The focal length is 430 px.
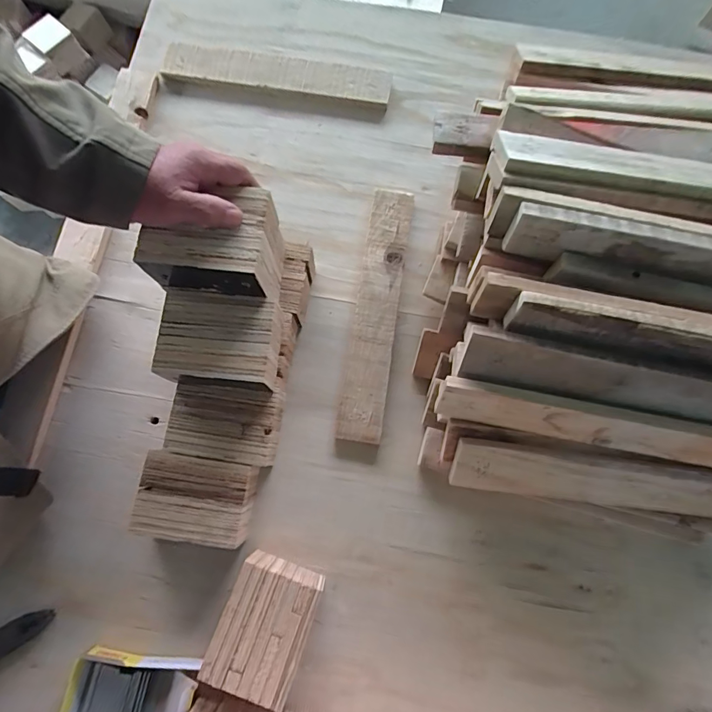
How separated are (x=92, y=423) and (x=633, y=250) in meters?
0.659

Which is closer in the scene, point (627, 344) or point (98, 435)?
point (627, 344)

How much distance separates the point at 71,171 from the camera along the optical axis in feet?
1.165

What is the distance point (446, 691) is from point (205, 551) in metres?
0.326

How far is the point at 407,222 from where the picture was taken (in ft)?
2.082

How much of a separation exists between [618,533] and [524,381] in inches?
10.77

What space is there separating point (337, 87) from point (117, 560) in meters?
0.750

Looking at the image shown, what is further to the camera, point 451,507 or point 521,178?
point 451,507

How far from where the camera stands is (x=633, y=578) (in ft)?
1.750

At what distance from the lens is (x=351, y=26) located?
777mm

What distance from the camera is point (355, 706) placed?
489 millimetres

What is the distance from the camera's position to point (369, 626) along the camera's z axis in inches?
20.21

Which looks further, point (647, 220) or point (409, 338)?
point (409, 338)

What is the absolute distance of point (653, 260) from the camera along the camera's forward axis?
0.428 m

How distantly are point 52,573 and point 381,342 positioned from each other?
486 mm

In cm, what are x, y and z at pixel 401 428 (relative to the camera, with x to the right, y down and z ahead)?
(6.0, 9.5, 56.3)

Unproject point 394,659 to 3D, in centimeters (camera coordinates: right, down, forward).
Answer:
(4.6, 35.7, 50.5)

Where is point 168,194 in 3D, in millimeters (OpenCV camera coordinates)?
(-165, -143, 377)

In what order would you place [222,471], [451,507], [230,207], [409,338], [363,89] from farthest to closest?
[363,89] > [409,338] > [451,507] > [222,471] > [230,207]

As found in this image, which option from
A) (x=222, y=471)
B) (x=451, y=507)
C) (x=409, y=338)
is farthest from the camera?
(x=409, y=338)

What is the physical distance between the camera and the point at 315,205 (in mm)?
646

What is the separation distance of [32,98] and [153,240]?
13.2 centimetres

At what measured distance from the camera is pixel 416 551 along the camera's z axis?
53.1 centimetres
